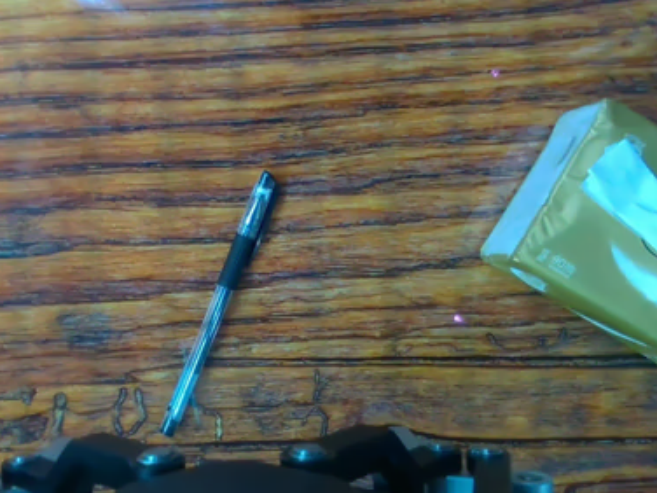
Let me check the distance from the spot at pixel (512, 387) to the spot at pixel (96, 229). (in millimeters) Number only.
239

Let me check the distance from the spot at pixel (119, 194) to the spot at pixel (607, 291). (in millimeters) Number only.
246

Let me check the distance from the spot at pixel (41, 165) to the spot at pixel (514, 28). (in millimeters) Number only.
264

